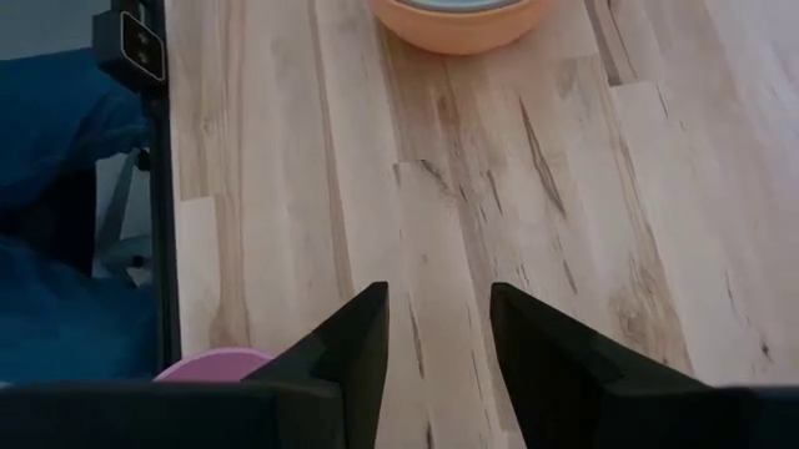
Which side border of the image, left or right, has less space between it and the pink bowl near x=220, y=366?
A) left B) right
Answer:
A)
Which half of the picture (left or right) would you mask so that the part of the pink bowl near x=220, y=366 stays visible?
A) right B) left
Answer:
A)
